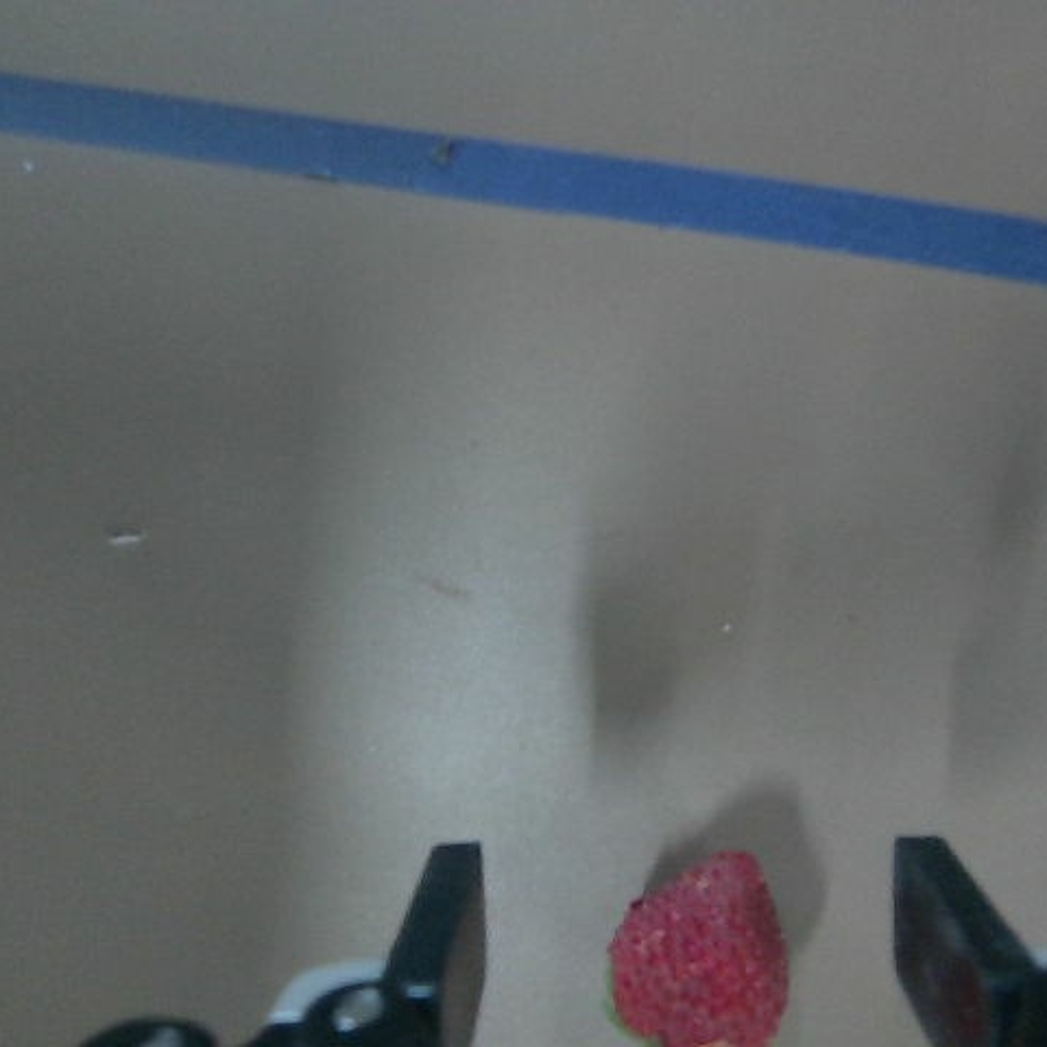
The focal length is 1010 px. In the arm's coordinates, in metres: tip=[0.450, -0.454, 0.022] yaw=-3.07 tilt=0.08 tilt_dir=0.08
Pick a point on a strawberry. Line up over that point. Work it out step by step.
Strawberry: pixel (696, 949)
Going straight down, the gripper lands at: (688, 822)
Error right in the image ≈ 0.001 m
Error up in the image ≈ -0.016 m
Image right, in the arm's axes = (cos(yaw), sin(yaw)) = (cos(-3.07), sin(-3.07)) = (-0.997, -0.072)
Image up, in the arm's axes = (-sin(yaw), cos(yaw)) = (0.072, -0.997)
Move = error right * image right + error up * image up = 0.001 * (-0.997, -0.072) + (-0.016) * (0.072, -0.997) = (-0.002, 0.016) m
New position = tip + move = (0.450, -0.454) + (-0.002, 0.016) = (0.448, -0.438) m
Length of the move = sqrt((-0.002)^2 + 0.016^2) = 0.016 m
Lined up before the move (within 0.02 m)? 0.016 < 0.02, so yes
